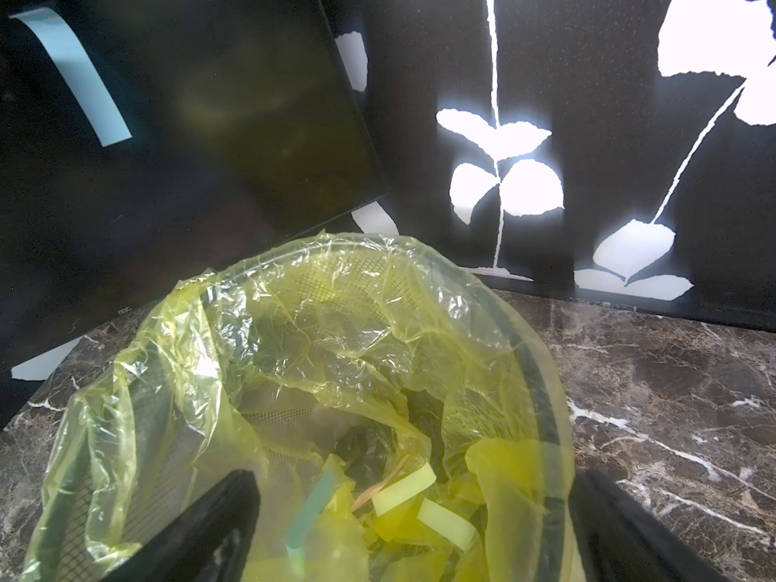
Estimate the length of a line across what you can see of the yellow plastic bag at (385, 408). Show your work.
Physical span: about 24.4 cm
Opposite edges: (68, 408), (566, 408)
Span in the image = 566 - 68 = 498 px
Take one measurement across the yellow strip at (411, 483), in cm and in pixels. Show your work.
Physical span: about 6.6 cm
Opposite edges: (374, 507), (433, 471)
Span in the image = sqrt((433 - 374)^2 + (507 - 471)^2) = 69 px
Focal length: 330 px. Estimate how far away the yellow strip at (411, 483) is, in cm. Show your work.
Depth = focal length * physical span / span in the image = 330 * 6.6 / 69 = 31.6 cm
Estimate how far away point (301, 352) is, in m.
0.260
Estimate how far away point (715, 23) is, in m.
0.238
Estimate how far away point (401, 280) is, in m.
0.213
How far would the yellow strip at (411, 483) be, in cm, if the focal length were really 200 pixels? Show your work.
Depth = focal length * physical span / span in the image = 200 * 6.6 / 69 = 19.1 cm
